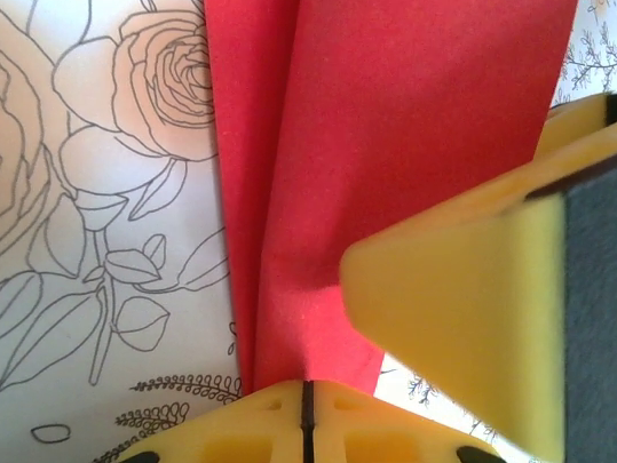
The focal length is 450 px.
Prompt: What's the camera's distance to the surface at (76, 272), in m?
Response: 0.068m.

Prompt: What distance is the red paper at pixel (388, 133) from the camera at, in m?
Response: 0.084m.

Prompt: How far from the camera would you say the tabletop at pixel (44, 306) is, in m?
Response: 0.065m.

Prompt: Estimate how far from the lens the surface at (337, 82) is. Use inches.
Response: 3.2in.

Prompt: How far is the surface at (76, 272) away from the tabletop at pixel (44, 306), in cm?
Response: 0.7cm.

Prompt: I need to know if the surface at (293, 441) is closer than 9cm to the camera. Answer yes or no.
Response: Yes.

